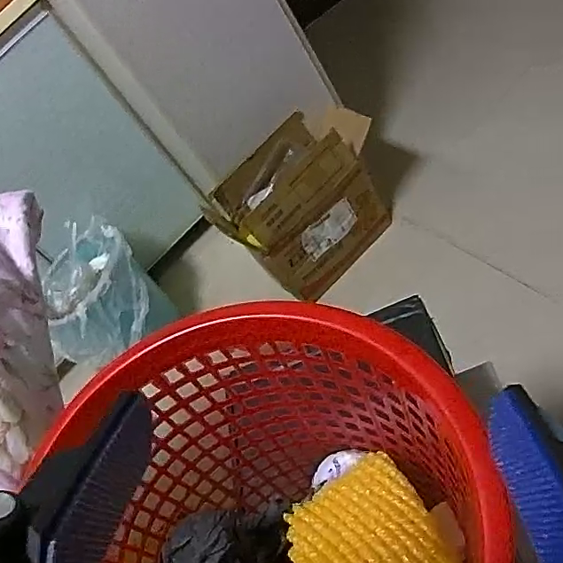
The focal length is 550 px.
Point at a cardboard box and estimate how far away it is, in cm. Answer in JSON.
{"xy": [304, 203], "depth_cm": 99.9}
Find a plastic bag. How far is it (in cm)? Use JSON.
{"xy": [97, 291], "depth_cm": 100.9}
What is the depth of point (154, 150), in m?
1.22
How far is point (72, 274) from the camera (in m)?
1.05
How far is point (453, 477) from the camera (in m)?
0.19
